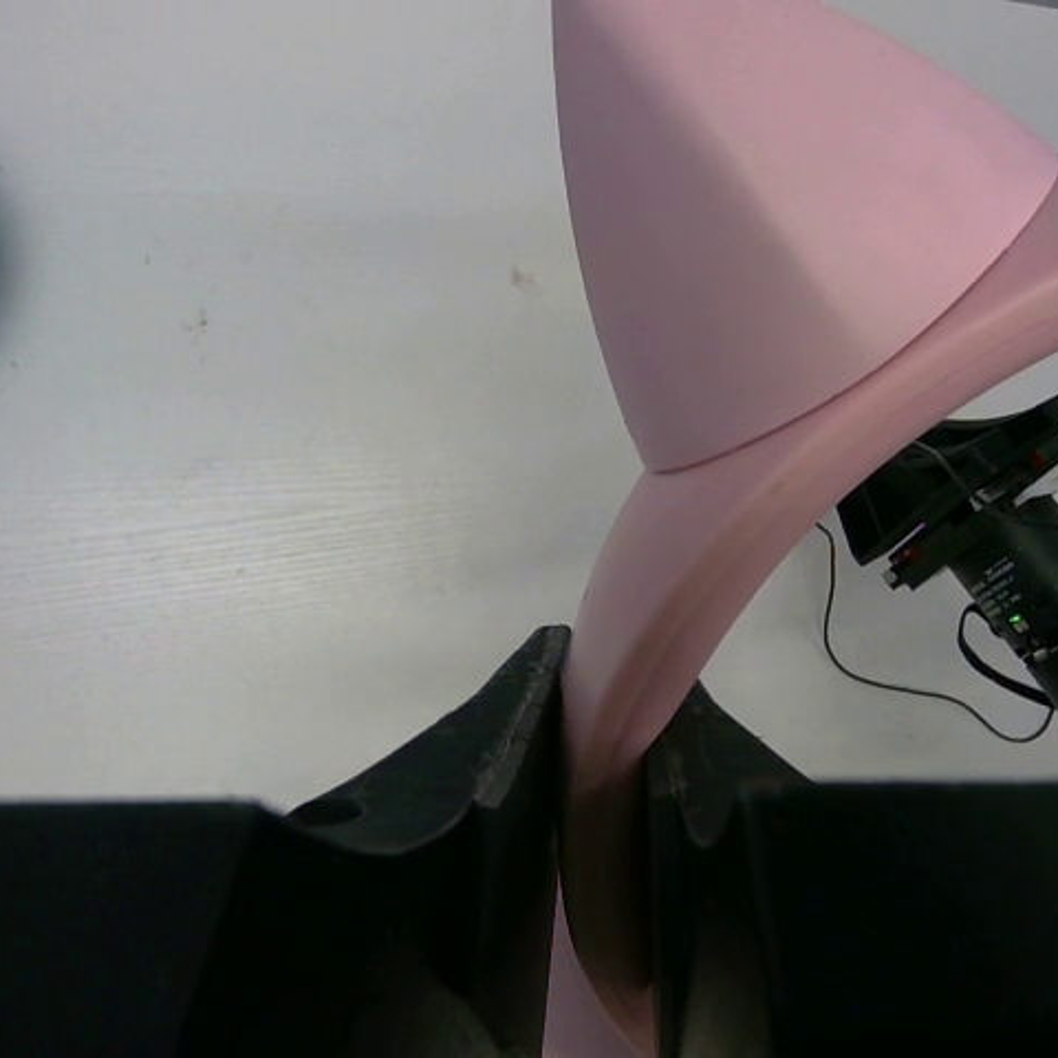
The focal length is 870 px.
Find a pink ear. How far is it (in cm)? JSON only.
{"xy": [792, 192], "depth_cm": 8.4}
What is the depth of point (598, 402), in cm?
57.5
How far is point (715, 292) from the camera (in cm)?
8.9
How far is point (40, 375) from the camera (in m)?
0.462
